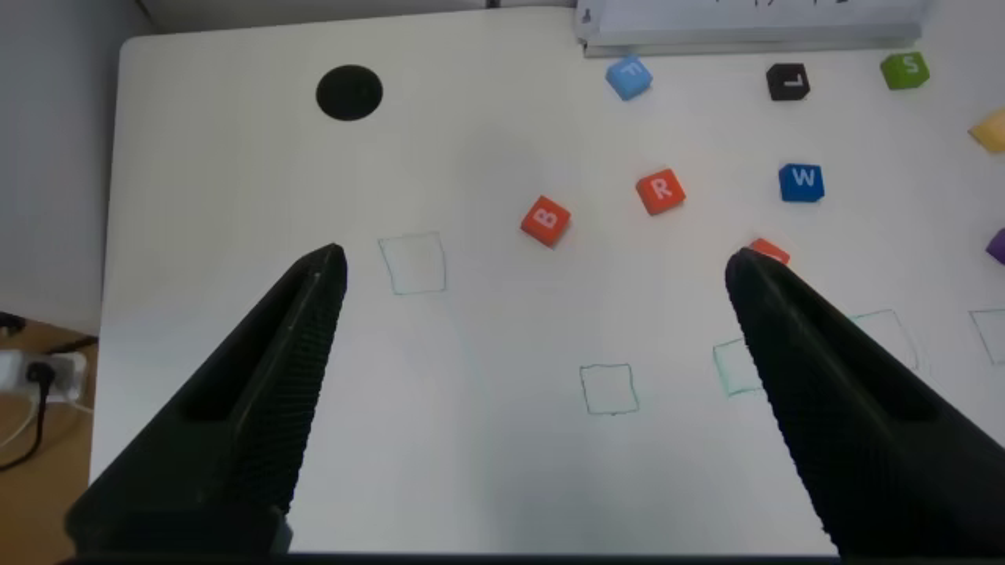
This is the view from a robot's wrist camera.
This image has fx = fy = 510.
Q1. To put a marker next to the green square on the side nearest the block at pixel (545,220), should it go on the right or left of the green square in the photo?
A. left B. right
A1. A

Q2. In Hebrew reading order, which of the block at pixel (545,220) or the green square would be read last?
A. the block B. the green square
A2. A

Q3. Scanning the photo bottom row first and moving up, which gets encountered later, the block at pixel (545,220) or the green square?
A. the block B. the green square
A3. B

